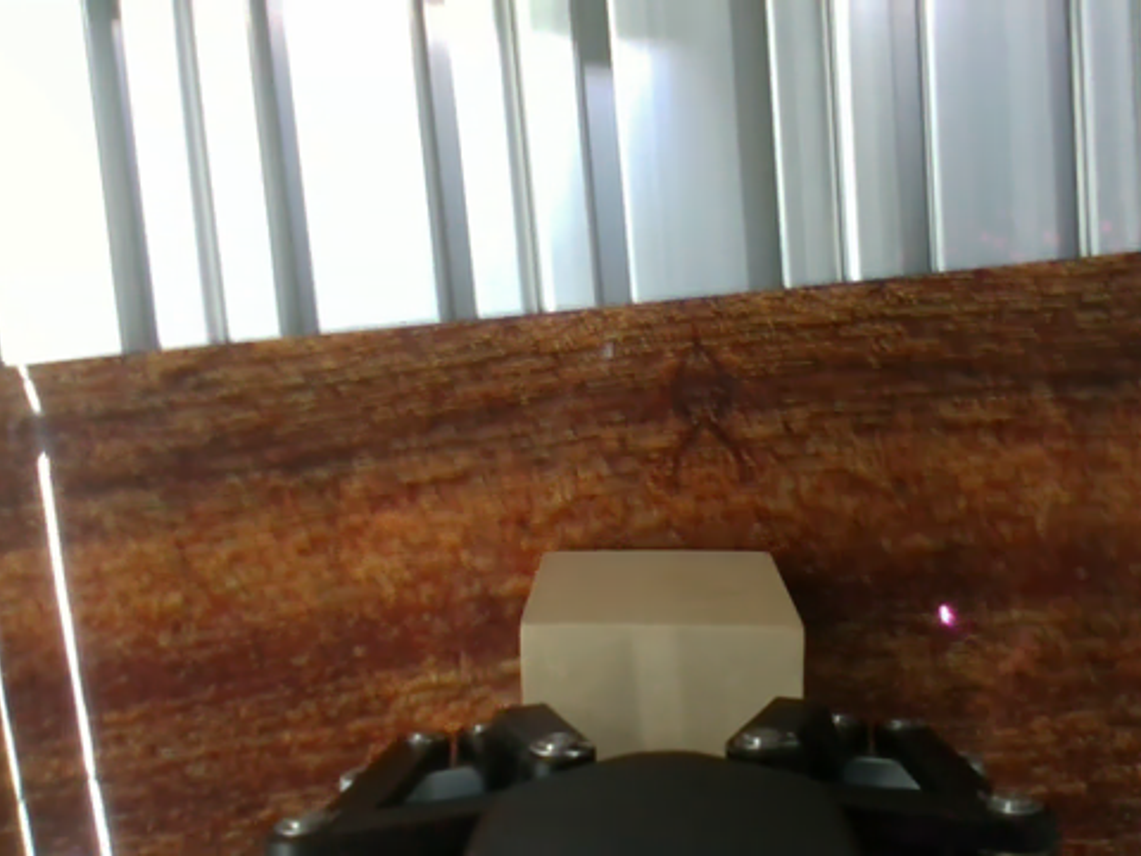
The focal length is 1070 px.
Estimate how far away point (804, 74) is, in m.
0.274
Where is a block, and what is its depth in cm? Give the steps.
Pixel: (659, 628)
Edge pixels: (521, 655), (802, 655)
Apparent span = 802 - 521 = 281 px
True span: about 5.0 cm
Distance from the camera = focal length * true span / apparent span = 1070 * 5.0 / 281 = 19.0 cm
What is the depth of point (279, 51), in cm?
27.0
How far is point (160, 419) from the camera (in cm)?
27.3
